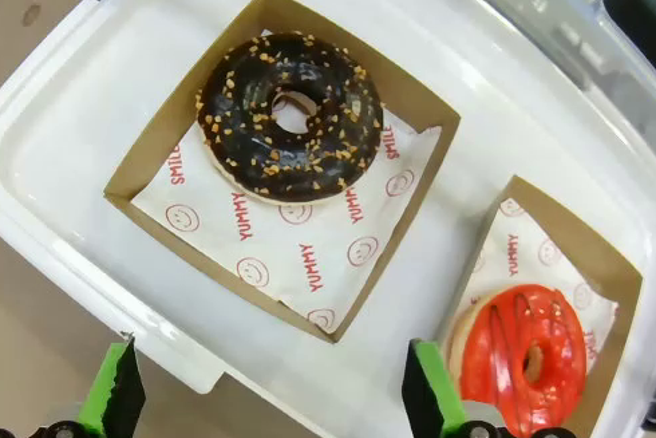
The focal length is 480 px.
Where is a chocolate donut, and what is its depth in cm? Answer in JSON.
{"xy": [280, 165], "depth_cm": 21.9}
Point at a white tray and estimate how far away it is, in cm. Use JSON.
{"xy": [48, 141], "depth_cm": 23.5}
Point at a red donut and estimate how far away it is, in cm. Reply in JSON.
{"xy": [518, 346], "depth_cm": 21.9}
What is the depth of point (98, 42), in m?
0.240
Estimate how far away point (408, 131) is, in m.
0.261
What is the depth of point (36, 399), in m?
0.226
